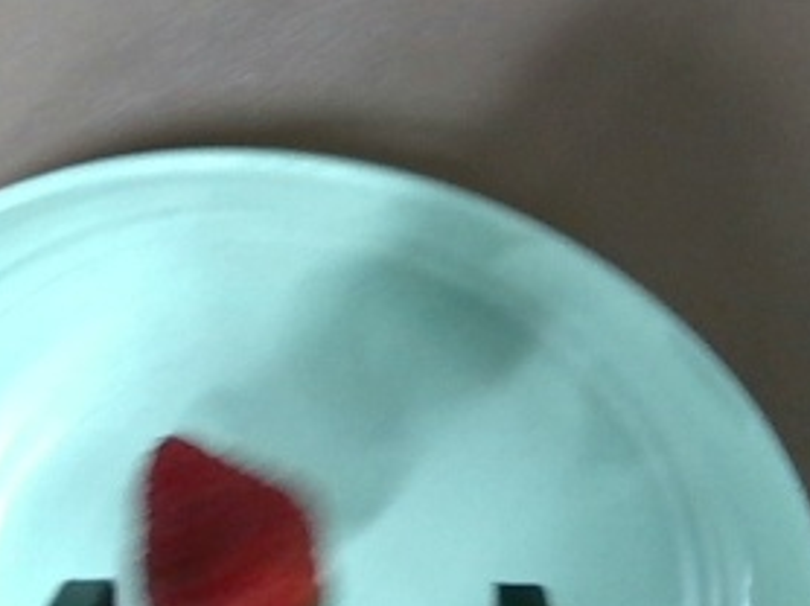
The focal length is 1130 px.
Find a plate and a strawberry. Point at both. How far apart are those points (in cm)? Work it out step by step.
Plate: at (490, 412), depth ≈ 20.1 cm
Strawberry: at (231, 572), depth ≈ 18.2 cm
Gap across the image ≈ 4.9 cm
Depth gap = 20.1 − 18.2 = 1.9 cm
Distance = √(gap across the image² + depth gap²) = √(4.9² + 1.9²) = 5.3 cm
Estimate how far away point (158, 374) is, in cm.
20.4
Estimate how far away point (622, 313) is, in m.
0.184
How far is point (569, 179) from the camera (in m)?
0.193
